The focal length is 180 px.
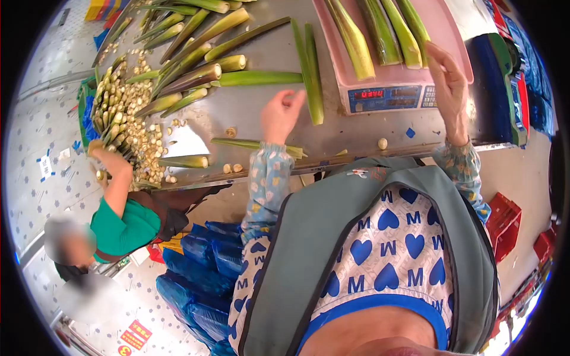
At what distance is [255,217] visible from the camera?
1.202 ft

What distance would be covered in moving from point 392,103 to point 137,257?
2.520 m

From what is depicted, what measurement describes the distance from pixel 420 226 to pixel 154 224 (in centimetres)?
84.2

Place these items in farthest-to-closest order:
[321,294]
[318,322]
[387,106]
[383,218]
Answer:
1. [387,106]
2. [383,218]
3. [321,294]
4. [318,322]

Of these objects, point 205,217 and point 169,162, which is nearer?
point 169,162

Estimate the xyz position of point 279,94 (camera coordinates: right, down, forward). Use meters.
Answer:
(-0.012, -0.176, 0.366)

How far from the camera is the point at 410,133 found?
0.391 metres

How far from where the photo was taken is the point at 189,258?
45.67 inches

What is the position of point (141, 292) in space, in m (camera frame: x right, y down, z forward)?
(-2.102, 1.700, 1.609)

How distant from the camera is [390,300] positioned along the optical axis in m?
0.115

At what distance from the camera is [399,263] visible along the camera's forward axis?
0.137 m

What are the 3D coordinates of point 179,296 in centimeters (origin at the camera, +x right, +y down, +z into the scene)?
(-60.4, 68.6, 73.6)

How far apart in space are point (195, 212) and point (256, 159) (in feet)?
5.789

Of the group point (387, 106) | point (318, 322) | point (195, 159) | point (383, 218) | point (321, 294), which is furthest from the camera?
point (195, 159)

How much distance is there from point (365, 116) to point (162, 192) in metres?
0.807

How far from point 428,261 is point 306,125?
435mm

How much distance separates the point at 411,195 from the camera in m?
0.183

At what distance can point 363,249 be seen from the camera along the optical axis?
166mm

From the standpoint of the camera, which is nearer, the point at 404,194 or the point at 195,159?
the point at 404,194

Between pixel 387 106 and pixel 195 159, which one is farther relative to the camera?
pixel 195 159

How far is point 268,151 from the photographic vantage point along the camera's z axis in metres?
0.351

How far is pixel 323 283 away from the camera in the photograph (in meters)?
0.157

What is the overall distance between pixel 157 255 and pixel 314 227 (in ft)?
9.552
